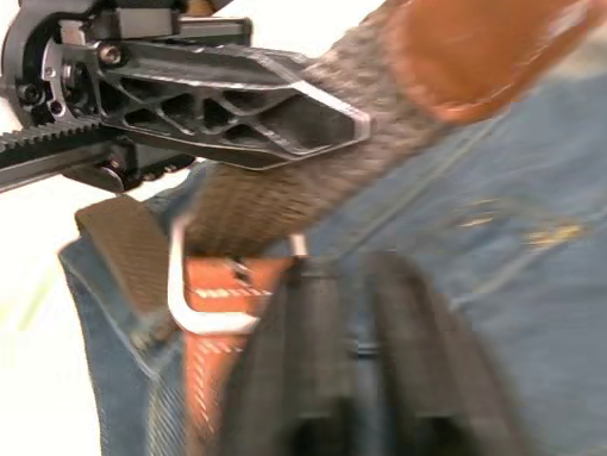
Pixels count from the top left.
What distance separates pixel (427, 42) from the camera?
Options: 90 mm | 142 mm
90 mm
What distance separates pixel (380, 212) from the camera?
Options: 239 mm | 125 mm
239 mm
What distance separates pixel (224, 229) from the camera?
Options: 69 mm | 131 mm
131 mm
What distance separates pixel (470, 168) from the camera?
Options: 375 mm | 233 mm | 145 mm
233 mm
